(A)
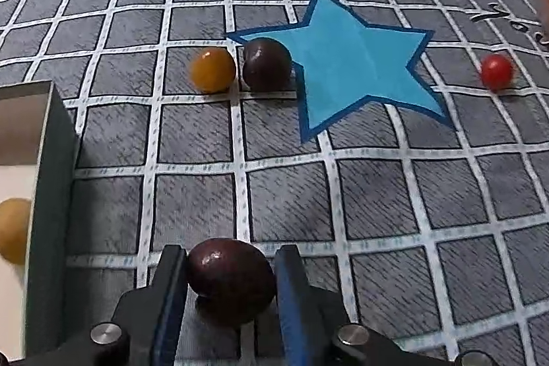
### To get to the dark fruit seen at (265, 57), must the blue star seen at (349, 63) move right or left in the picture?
left

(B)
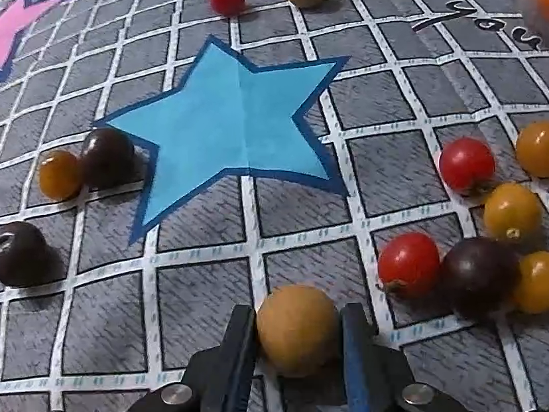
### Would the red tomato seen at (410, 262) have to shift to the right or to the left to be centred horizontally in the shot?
left

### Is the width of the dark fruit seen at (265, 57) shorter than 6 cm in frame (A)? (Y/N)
Y

